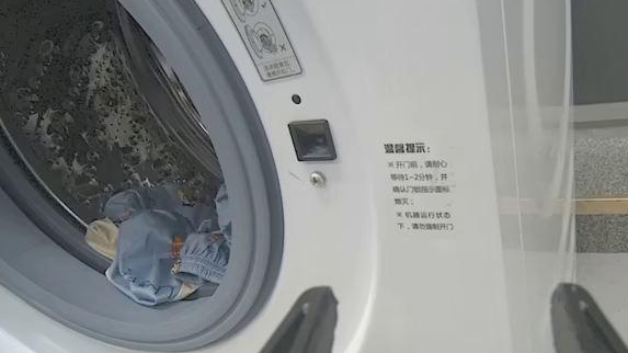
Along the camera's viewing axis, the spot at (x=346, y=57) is 250 millimeters out.
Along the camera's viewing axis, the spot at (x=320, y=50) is 274 millimeters out.
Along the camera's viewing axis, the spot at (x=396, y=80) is 243 millimeters out.
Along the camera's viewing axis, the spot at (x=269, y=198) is 333 millimeters out.
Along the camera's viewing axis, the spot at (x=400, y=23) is 232 millimeters out.
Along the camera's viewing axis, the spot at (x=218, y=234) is 505 millimeters out.
